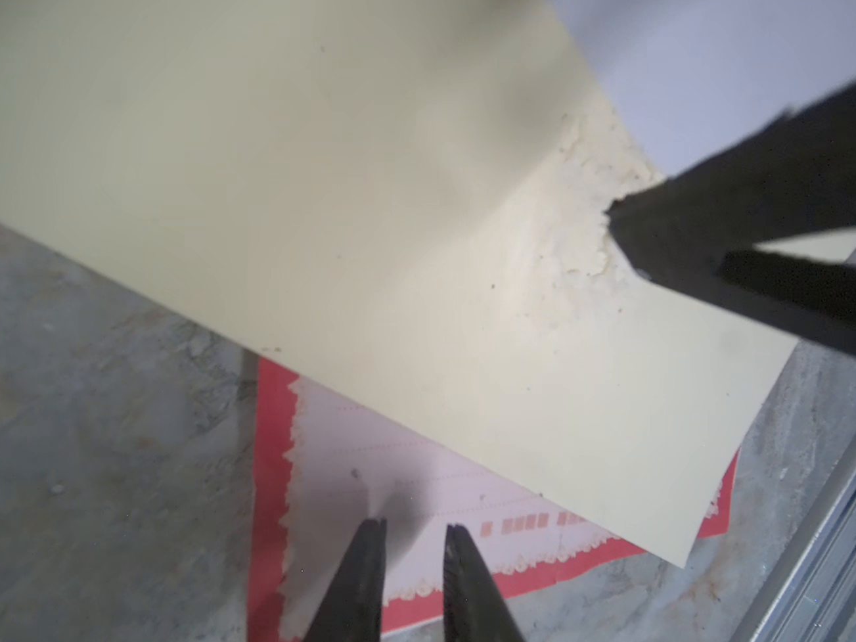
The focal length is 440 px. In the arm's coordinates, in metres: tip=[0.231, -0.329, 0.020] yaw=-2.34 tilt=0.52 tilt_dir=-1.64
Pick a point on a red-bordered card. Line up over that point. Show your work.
Red-bordered card: pixel (405, 484)
Where the gripper would land: (393, 514)
Gap right in the image ≈ 0.003 m
Gap up in the image ≈ 0.006 m
Image right, in the arm's axes = (cos(yaw), sin(yaw)) = (cos(-2.34), sin(-2.34)) = (-0.696, -0.718)
Image up, in the arm's axes = (-sin(yaw), cos(yaw)) = (0.718, -0.696)
Move = gap right * image right + gap up * image up = 0.003 * (-0.696, -0.718) + 0.006 * (0.718, -0.696) = (0.002, -0.006) m
Target = tip + move = (0.231, -0.329) + (0.002, -0.006) = (0.233, -0.335) m
Length of the move = sqrt(0.002^2 + (-0.006)^2) = 0.006 m
Lined up already (within 0.02 m)? 0.006 < 0.02, so yes
